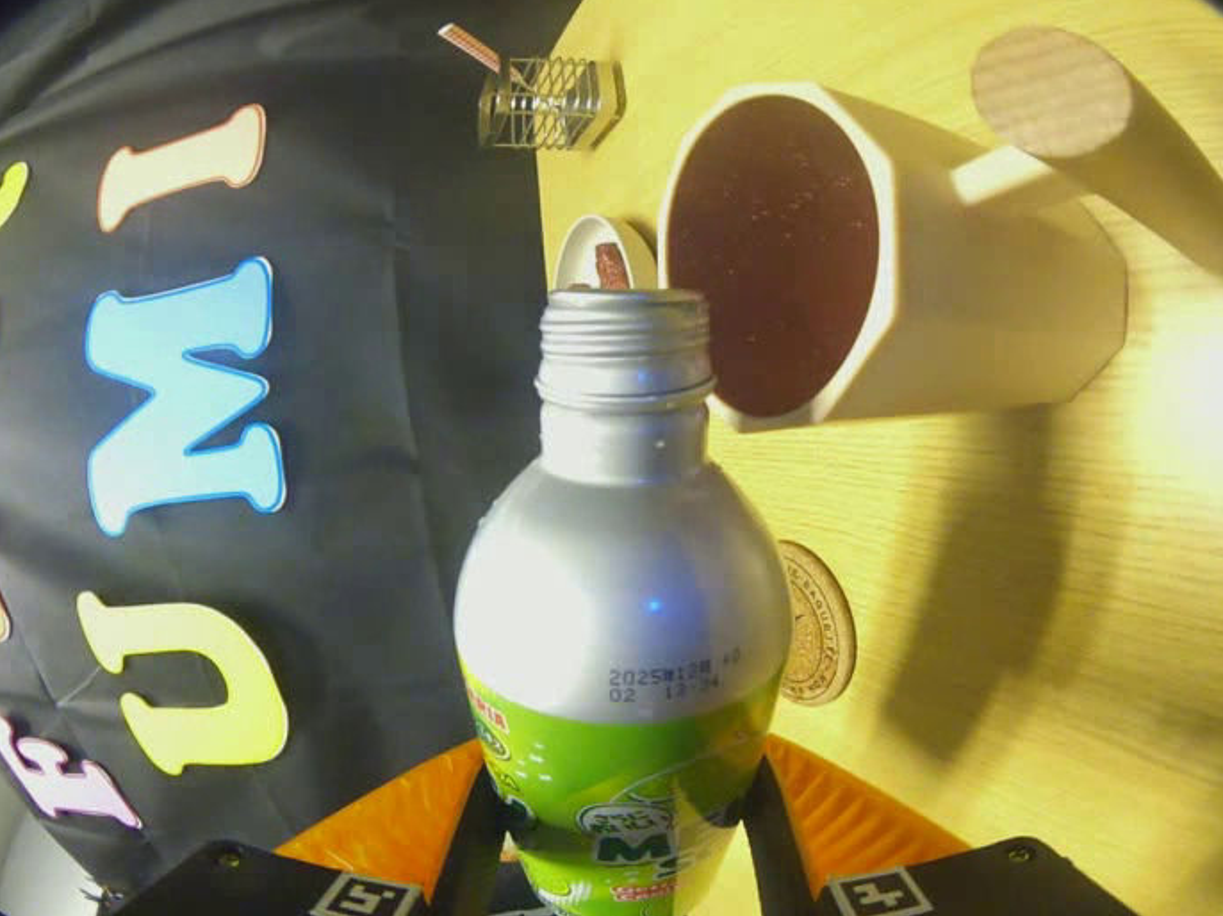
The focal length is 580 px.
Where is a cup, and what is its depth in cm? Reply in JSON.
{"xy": [915, 289], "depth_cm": 9.0}
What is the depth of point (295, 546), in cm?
61.5
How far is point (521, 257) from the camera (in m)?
0.651
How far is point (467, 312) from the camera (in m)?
0.642
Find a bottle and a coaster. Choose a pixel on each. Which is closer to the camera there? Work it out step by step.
Bottle: at (621, 606), depth: about 8.3 cm
Coaster: at (819, 663), depth: about 31.8 cm
Comparison: 8.3 < 31.8
Closer: bottle
